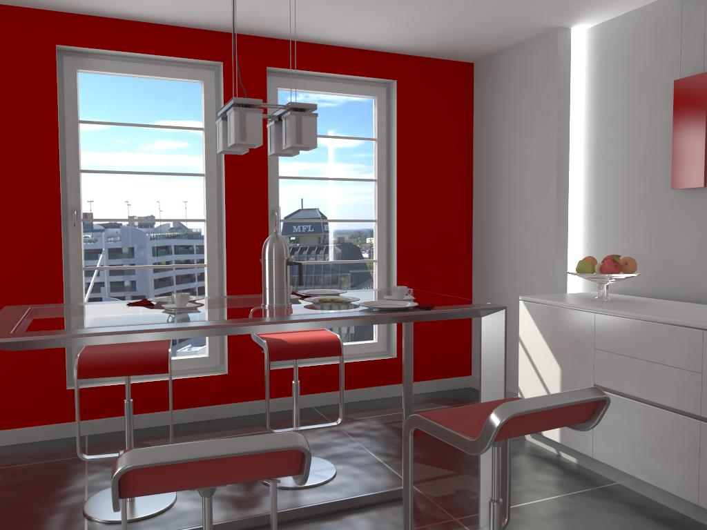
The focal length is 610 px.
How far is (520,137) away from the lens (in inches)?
171

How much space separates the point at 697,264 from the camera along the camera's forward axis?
11.0 ft

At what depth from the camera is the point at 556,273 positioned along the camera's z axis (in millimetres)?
4083

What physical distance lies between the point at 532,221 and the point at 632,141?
83cm

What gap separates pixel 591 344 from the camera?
10.4 feet

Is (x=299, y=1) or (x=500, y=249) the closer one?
(x=299, y=1)

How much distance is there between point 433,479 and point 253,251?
1.95m

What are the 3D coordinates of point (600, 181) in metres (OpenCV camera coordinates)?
(1.60, -0.54, 3.96)

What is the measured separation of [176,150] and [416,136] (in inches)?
70.2

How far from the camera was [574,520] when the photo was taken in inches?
106

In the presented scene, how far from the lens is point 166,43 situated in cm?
393

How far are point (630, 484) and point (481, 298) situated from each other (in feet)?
6.66

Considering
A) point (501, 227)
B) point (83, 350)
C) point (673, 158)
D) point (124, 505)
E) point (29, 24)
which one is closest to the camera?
point (124, 505)

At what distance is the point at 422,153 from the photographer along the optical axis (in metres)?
4.71

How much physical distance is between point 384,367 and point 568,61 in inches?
98.9

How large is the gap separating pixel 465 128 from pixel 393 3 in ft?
4.96

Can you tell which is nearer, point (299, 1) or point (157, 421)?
point (299, 1)

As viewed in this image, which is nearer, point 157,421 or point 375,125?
point 157,421

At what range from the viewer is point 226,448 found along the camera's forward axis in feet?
4.03

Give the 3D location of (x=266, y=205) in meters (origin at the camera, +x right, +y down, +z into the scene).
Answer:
(-0.61, -0.41, 4.24)

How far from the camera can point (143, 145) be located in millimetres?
4022

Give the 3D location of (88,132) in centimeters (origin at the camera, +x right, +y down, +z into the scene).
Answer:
(-169, -84, 389)

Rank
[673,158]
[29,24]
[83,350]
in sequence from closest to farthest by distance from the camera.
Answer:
[83,350] < [673,158] < [29,24]
